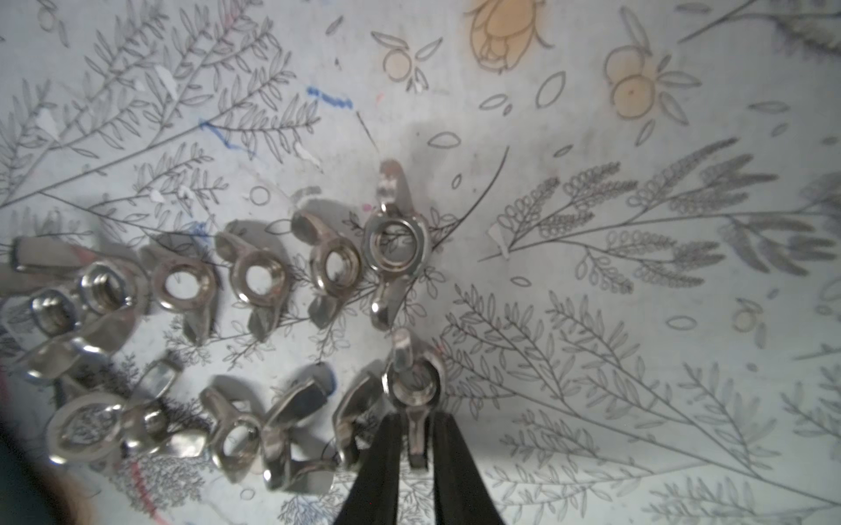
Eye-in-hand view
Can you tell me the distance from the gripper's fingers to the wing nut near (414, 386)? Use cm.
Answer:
1.4cm
